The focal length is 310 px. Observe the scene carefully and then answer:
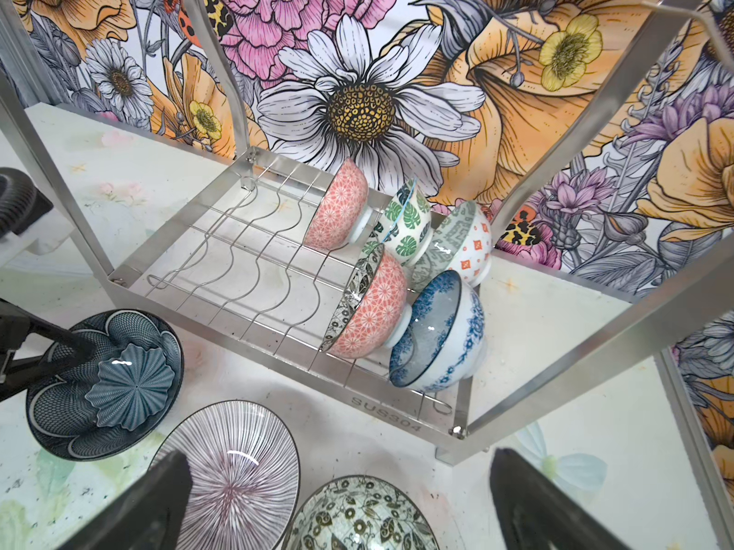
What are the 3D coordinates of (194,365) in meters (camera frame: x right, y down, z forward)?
(-0.189, 0.092, 0.315)

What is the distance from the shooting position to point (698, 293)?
0.433 feet

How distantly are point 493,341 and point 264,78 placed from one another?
0.491 metres

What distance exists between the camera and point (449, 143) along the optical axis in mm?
474

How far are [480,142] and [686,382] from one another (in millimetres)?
460

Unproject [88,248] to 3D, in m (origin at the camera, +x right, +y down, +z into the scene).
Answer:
(-0.248, -0.023, 0.254)

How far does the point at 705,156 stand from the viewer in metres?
0.418

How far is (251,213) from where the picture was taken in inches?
18.77

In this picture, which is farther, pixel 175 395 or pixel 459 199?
pixel 459 199

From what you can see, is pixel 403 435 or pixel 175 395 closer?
pixel 175 395

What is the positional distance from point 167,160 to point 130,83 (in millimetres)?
160

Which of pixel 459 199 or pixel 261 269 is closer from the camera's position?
pixel 261 269

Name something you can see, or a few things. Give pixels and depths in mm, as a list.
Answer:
- pink-lined bowl (237,471): 255 mm
- dish rack (385,414): 272 mm
- black-and-white floral bowl (362,519): 228 mm
- dark blue bowl (123,395): 263 mm

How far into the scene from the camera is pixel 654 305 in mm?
144

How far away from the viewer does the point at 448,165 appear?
496mm

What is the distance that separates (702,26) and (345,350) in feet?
1.511

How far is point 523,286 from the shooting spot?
499 mm

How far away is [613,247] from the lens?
1.714ft
